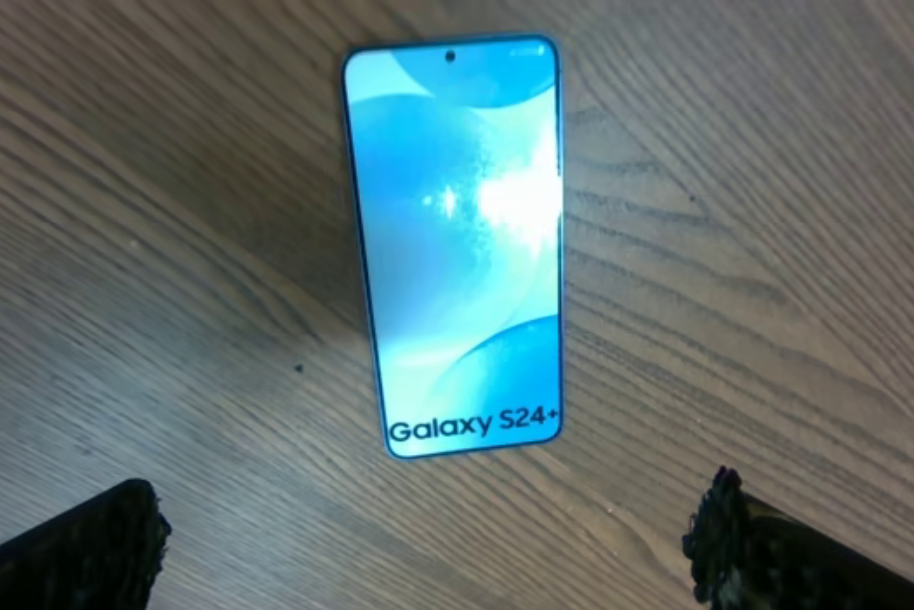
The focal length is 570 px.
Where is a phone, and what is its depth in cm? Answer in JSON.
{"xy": [454, 119], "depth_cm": 19.4}
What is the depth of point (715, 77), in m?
0.208
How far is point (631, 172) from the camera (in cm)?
21.6
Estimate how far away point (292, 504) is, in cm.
24.6
